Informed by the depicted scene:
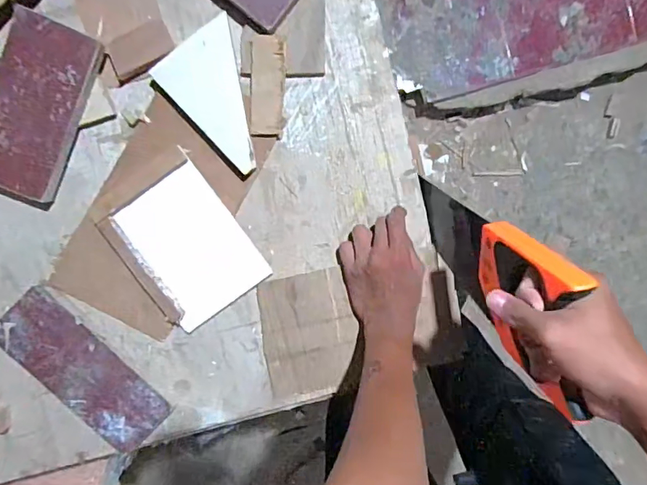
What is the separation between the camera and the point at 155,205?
1.863 ft

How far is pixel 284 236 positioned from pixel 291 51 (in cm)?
21.7

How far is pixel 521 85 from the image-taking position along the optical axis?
113.7cm

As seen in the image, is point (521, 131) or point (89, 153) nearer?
point (89, 153)

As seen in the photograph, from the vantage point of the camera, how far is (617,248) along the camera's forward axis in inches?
49.61

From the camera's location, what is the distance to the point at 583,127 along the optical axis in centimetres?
122.8

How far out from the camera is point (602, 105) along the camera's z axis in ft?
3.967

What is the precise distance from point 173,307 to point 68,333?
0.427ft

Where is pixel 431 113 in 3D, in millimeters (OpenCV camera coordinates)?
(288, -343, 1238)

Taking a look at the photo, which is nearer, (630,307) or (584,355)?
(584,355)

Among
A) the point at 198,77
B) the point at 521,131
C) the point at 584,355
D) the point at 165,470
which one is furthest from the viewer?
the point at 165,470

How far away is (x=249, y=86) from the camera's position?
55.0 cm

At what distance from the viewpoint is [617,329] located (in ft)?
1.068

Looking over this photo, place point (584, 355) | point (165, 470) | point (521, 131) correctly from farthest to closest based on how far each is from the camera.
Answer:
1. point (165, 470)
2. point (521, 131)
3. point (584, 355)

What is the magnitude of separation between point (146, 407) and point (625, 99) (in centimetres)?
131.2

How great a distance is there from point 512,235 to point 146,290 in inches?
16.60

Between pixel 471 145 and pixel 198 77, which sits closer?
pixel 198 77

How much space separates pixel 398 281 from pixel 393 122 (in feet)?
0.639

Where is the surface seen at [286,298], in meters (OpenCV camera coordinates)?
(-0.045, 0.069, 0.582)

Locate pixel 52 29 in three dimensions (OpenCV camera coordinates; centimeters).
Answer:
(-29.8, -23.5, 52.8)

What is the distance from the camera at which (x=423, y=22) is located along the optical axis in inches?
43.77

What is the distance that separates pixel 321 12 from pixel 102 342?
472mm

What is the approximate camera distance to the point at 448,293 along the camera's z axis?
0.591 metres
